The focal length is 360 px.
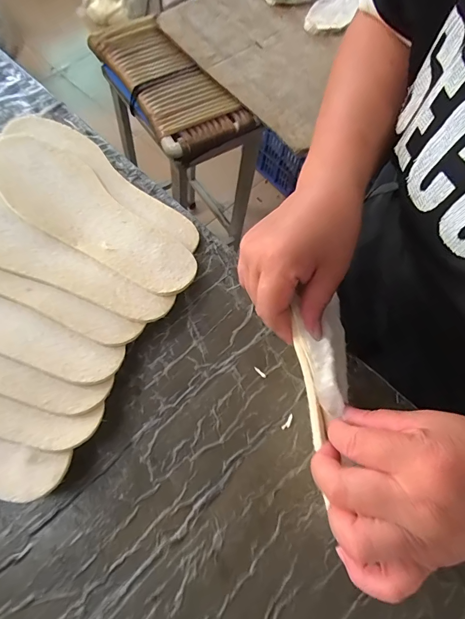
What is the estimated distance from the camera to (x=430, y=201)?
24.2cm

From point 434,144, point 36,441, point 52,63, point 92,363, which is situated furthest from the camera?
point 52,63

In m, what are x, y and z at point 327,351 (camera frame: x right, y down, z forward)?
(0.069, 0.031, 0.267)

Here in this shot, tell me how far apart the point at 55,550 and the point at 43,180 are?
1.134 ft

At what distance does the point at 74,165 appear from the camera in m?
0.396

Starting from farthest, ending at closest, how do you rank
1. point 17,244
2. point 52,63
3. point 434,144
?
point 52,63 → point 17,244 → point 434,144

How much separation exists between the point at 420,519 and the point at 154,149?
154.8cm

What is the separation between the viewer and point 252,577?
27.5 centimetres

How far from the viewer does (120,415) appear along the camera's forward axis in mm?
320

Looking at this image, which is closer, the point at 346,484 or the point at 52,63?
the point at 346,484

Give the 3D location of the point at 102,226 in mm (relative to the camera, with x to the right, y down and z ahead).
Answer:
(-130, -82, 365)

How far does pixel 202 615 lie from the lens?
264 mm

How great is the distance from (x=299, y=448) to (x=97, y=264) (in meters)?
0.253

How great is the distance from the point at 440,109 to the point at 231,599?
0.362 meters

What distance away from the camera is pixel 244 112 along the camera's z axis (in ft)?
2.500

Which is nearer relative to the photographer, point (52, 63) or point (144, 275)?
point (144, 275)

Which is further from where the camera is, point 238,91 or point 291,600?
point 238,91

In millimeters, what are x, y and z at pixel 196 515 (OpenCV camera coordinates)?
(-30, 168, 289)

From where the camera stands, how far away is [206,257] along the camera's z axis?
1.260 ft

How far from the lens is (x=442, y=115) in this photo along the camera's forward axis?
0.220 m

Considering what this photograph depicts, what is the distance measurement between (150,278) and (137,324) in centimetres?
4.6

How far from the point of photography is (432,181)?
0.235 meters

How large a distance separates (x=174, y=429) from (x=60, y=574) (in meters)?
0.135
